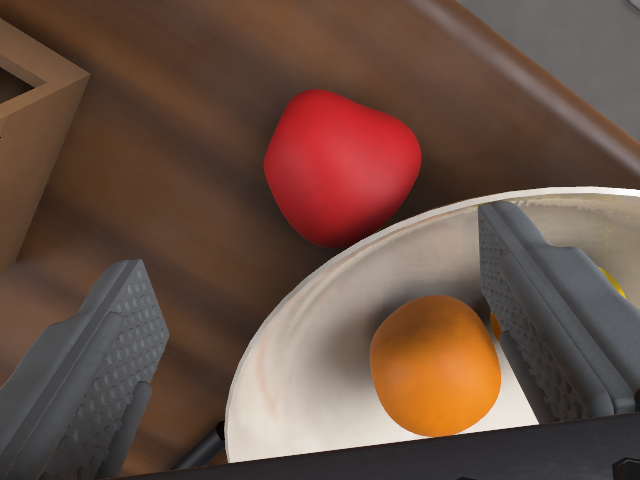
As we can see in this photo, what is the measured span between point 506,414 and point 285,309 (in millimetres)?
135

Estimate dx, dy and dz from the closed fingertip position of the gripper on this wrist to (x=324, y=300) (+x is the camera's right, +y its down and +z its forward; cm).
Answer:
(0.3, 1.4, 5.2)

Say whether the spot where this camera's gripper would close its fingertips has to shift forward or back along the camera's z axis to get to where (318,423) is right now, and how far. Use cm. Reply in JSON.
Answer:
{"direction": "forward", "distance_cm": 8.8}

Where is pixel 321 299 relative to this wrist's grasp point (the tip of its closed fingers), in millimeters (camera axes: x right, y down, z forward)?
(2, 13, 50)

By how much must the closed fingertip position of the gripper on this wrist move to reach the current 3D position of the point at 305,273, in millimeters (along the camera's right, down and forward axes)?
(-5, 4, 71)

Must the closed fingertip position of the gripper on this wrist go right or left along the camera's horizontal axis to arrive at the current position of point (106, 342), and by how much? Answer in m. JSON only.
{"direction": "left", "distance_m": 0.046}

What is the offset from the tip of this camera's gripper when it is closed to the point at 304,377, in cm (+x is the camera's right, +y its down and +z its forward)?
(-0.5, 5.0, 7.5)

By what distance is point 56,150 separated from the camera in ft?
0.660

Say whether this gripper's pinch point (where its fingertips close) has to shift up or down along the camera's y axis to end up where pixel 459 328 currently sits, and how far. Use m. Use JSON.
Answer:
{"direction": "down", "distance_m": 0.021}

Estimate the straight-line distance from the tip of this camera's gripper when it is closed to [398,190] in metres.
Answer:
0.036

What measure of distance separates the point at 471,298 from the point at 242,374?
9.8cm

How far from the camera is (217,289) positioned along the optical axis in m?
0.233

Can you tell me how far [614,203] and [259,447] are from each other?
160mm

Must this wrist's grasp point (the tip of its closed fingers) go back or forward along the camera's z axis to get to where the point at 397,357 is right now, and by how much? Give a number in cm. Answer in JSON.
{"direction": "forward", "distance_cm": 2.9}

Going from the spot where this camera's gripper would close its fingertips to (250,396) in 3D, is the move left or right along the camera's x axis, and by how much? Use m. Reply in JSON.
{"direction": "left", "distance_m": 0.025}

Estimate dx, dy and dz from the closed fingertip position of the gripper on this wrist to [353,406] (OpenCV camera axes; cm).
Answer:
(1.7, 6.7, 8.8)

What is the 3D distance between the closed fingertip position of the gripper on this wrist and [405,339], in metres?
0.051

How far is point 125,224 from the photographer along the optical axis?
0.220m

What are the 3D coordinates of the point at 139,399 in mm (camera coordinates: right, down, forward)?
(-45, 40, 131)

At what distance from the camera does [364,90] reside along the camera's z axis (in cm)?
18.4
